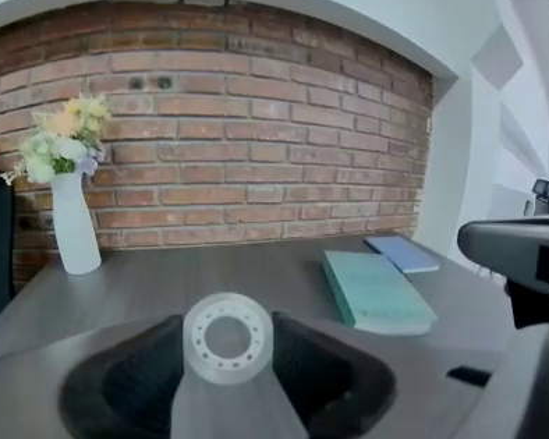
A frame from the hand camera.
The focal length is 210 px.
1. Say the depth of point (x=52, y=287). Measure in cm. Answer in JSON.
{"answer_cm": 28.3}
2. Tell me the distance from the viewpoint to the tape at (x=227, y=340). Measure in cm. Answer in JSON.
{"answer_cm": 29.6}
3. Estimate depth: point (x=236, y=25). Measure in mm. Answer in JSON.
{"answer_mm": 439}
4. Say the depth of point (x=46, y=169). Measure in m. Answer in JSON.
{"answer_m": 0.245}
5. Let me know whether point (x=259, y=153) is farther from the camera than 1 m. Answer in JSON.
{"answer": false}
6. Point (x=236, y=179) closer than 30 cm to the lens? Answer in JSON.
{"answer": false}
